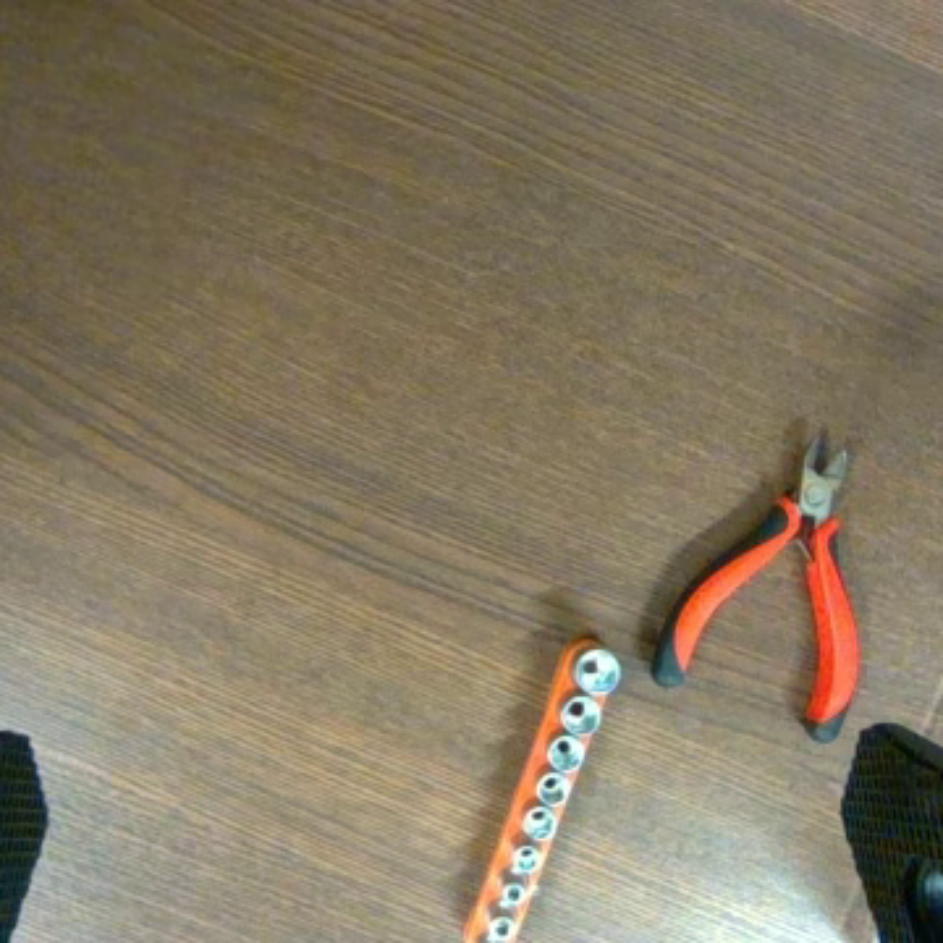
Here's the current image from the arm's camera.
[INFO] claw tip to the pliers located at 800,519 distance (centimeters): 25.8
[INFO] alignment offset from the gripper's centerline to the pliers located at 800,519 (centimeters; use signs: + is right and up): 13.1, -8.3
